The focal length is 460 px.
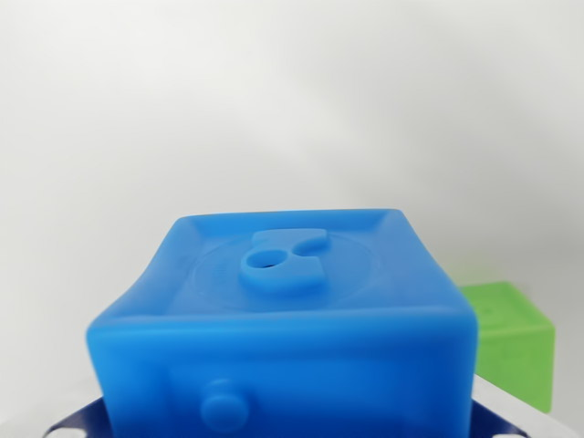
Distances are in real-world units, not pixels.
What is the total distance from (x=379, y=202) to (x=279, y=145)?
0.213 feet

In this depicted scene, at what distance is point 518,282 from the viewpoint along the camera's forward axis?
0.279m

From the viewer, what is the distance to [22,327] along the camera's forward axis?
283mm

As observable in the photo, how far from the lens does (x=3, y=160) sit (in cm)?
25.4

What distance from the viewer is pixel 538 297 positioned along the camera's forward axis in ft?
0.926

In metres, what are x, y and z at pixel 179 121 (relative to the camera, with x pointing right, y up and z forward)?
(-0.065, 0.053, 0.249)

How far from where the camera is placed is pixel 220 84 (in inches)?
9.62

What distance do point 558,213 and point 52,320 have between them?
0.306 meters

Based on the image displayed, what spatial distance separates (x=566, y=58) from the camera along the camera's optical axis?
0.244 metres

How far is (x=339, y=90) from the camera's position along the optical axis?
246mm

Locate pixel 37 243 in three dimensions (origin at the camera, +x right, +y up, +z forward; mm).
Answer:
(-151, -13, 268)

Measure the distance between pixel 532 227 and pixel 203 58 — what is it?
20.6 cm

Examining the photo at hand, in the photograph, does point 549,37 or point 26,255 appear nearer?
point 549,37

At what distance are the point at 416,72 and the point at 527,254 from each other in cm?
12.6

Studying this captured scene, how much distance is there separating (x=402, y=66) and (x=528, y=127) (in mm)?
77

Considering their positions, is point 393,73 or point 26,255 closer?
point 393,73

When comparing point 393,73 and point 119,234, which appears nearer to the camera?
point 393,73

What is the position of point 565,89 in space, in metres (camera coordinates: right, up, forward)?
(0.141, 0.070, 0.248)

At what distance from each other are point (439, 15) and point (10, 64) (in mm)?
222

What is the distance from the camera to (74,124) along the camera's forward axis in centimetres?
24.9

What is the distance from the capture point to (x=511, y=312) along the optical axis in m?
0.251
